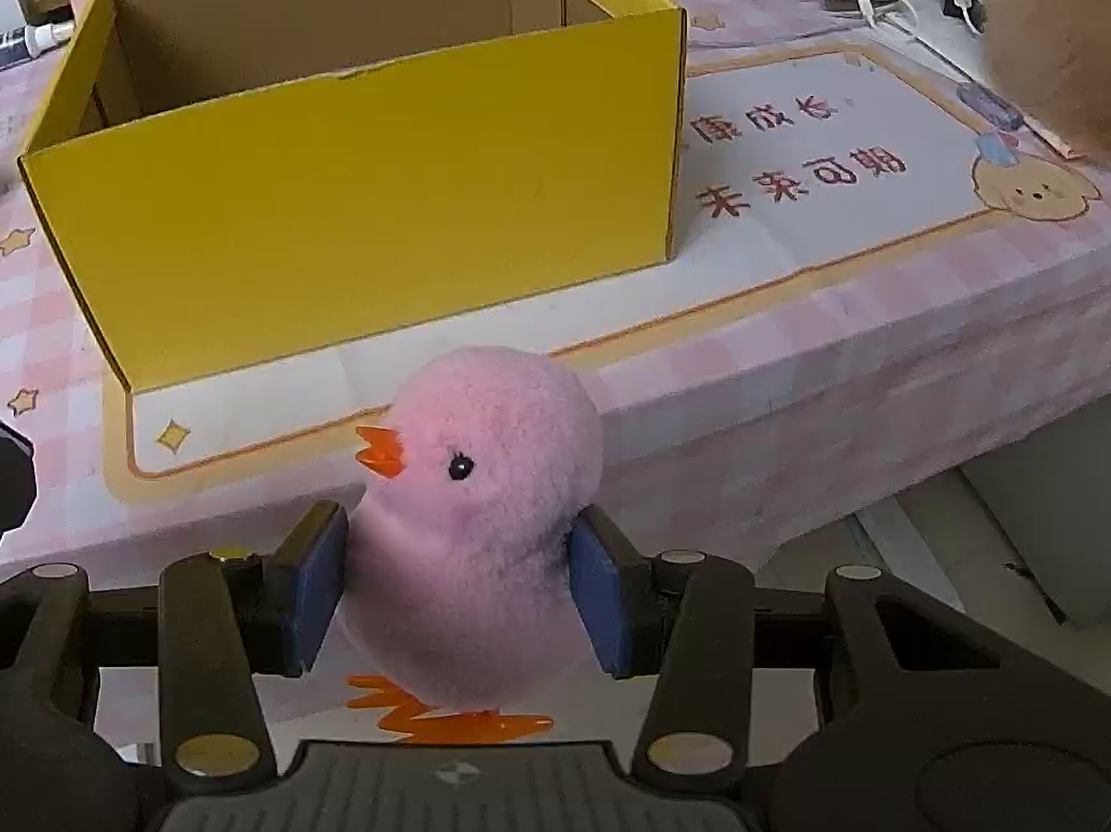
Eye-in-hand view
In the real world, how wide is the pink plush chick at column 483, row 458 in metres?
0.036
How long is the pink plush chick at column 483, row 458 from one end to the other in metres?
0.063
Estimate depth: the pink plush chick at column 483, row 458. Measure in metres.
0.126
